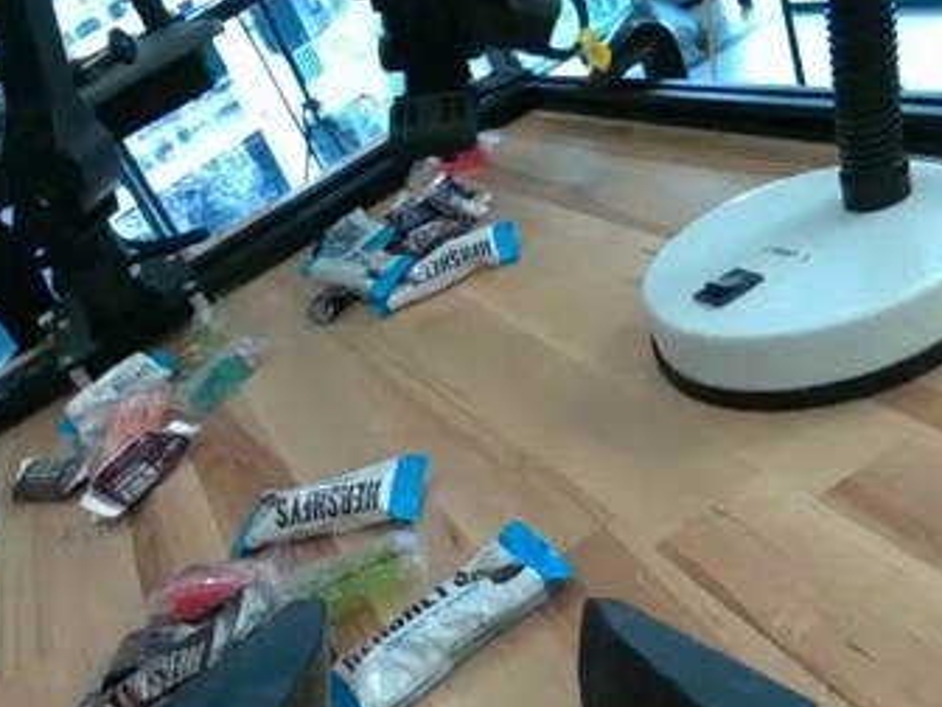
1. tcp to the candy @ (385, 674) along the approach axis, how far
0.155 metres
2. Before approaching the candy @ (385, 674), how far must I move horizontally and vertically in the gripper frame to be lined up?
left 0.009 metres, down 0.104 metres
